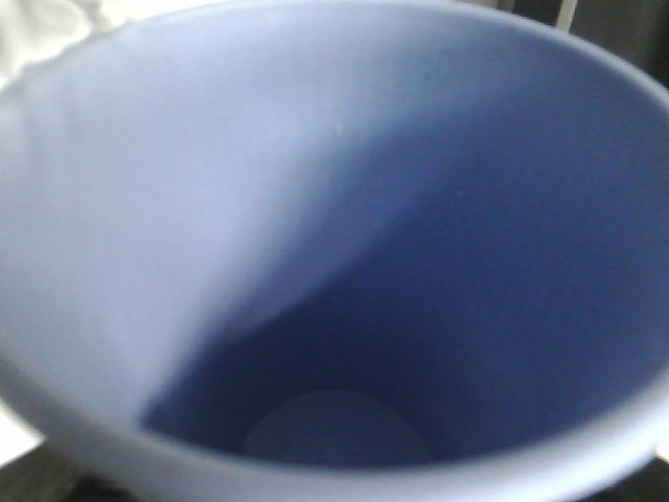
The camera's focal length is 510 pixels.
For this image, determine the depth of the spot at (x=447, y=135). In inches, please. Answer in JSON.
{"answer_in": 4.4}
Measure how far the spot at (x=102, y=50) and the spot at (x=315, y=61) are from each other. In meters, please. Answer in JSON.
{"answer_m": 0.040}
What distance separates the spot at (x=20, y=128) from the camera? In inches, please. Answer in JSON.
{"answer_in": 3.1}
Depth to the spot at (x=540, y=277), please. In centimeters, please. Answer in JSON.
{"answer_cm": 10.2}
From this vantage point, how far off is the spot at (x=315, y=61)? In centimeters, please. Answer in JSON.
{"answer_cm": 10.6}
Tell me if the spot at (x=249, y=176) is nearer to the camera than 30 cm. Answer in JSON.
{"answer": true}
